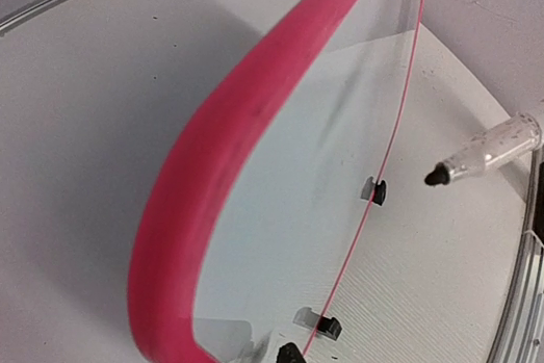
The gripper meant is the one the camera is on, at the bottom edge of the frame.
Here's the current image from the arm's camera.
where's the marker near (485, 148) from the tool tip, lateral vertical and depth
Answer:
To get to the marker: 4.7 centimeters right, 6.6 centimeters up and 0.5 centimeters back.
